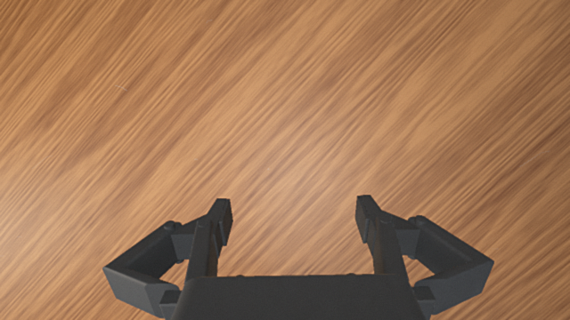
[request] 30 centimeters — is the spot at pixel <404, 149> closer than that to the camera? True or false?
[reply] true
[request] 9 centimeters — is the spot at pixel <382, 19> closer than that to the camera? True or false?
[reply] false
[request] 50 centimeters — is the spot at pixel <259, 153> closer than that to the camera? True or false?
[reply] true
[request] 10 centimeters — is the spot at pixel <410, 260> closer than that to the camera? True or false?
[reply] false
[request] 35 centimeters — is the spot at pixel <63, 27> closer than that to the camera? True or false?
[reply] true
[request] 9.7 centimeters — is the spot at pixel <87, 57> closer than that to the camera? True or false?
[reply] false
